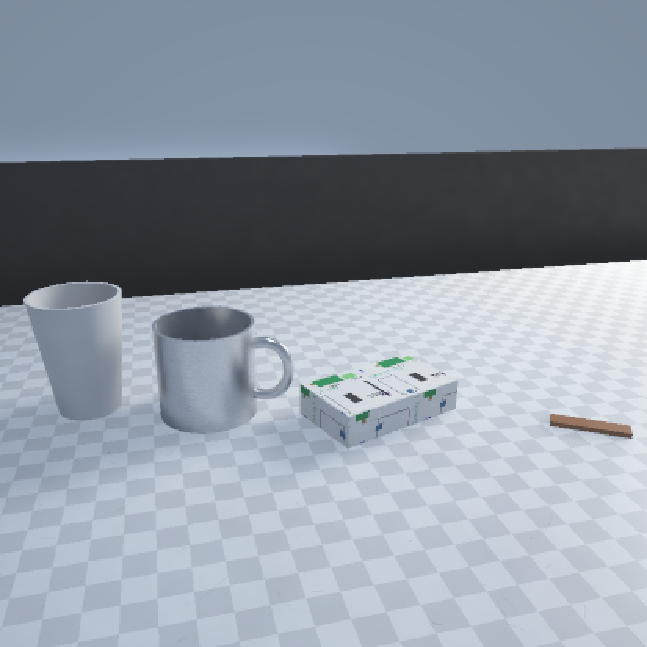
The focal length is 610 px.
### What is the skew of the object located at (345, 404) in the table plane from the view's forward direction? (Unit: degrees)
55

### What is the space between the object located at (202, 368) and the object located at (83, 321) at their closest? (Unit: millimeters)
31

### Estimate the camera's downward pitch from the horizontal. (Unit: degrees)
20

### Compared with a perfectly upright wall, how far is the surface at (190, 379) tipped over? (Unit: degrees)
0

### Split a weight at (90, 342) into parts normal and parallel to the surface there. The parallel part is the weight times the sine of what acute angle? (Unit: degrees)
84

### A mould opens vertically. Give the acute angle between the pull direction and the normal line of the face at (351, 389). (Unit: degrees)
0

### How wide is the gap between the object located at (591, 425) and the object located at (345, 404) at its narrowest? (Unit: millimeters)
84

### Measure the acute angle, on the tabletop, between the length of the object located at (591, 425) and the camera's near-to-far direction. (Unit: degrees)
72

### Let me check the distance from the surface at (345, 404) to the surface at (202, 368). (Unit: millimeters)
124

